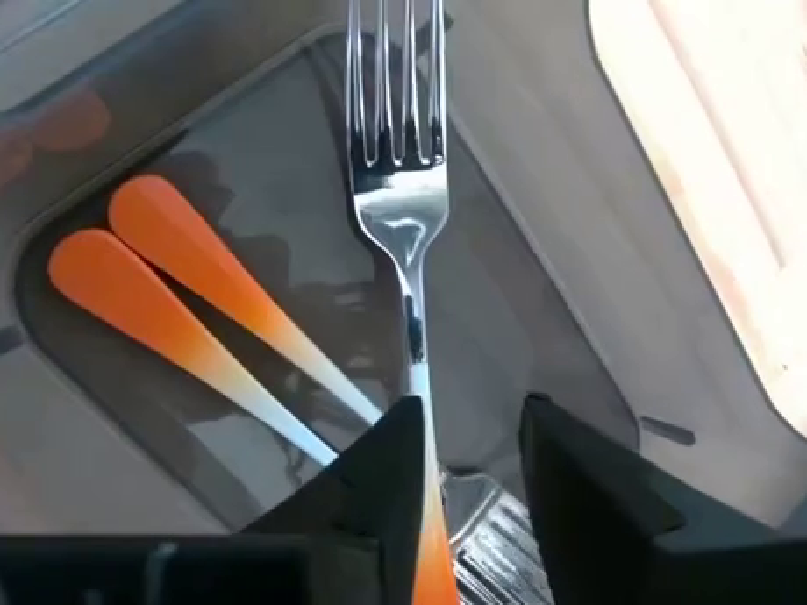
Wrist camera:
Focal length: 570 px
Q: Tell me how far the end effector's fingertips are from the grey bin at x=569, y=376.
(A) 141mm
(B) 226mm
(C) 360mm
(D) 89mm
A: (D) 89mm
Q: how far the orange-handled fork at x=402, y=230 from gripper fingers
(A) 65mm
(B) 95mm
(C) 139mm
(D) 204mm
A: (A) 65mm
